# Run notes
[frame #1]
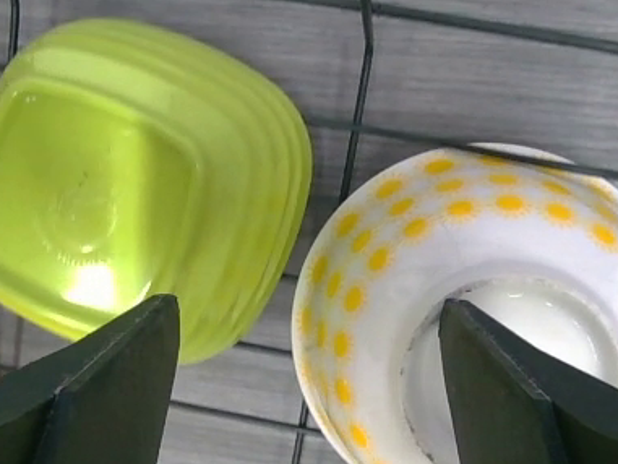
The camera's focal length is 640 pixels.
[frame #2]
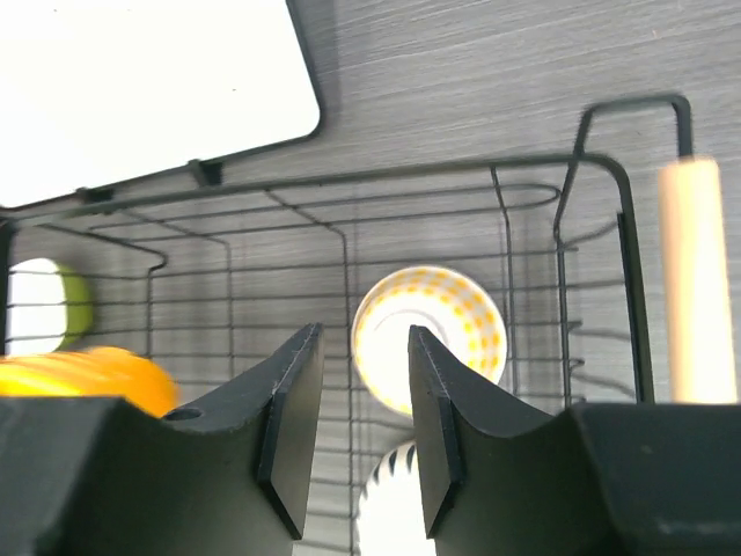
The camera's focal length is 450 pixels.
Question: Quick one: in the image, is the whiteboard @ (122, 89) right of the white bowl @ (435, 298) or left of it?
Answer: Left.

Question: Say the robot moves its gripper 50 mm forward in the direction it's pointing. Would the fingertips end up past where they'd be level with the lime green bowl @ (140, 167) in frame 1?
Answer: Yes.

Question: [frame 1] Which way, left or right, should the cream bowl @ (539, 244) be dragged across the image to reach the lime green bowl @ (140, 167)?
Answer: Left.

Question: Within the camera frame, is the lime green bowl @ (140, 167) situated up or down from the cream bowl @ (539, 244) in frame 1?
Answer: Up.

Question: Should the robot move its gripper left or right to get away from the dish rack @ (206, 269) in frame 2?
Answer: Right.

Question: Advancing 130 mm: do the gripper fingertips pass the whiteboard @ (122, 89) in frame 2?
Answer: No.

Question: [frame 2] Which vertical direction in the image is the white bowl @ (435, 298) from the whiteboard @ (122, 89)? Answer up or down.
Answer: Down.

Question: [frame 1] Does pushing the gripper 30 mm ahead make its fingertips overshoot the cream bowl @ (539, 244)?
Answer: Yes.

